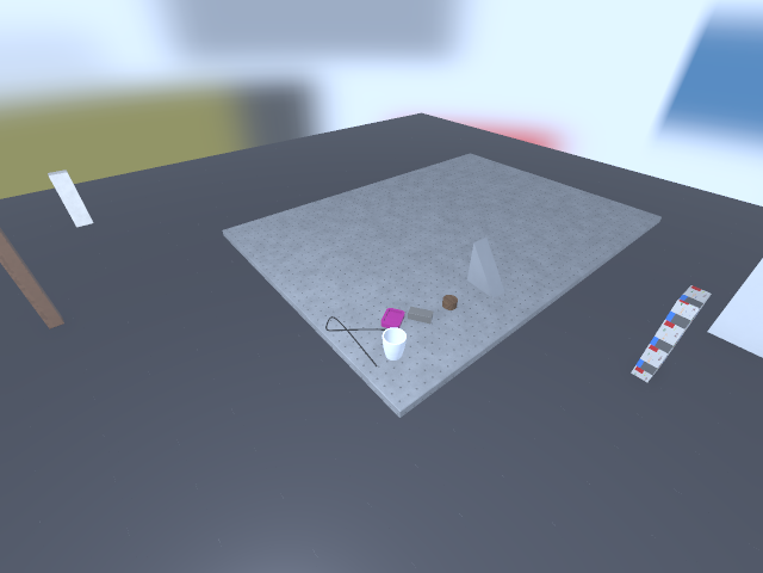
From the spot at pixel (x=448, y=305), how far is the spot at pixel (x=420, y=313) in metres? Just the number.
0.11
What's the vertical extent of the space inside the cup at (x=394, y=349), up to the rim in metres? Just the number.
0.07
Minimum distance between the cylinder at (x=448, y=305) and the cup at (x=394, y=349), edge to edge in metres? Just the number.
0.23
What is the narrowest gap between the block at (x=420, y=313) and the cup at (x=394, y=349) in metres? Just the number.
0.13
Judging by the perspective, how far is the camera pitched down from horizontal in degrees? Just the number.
38
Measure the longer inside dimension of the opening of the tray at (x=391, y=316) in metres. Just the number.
0.06
